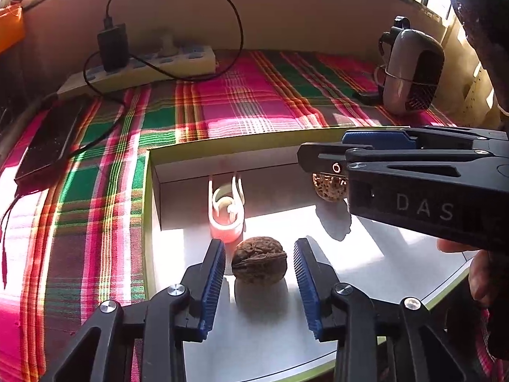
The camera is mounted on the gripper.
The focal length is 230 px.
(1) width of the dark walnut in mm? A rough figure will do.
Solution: Looks like 29 mm.
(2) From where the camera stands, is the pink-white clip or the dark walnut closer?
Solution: the dark walnut
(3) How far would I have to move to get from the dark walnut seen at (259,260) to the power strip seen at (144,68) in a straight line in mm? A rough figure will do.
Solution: Straight line: 301 mm.
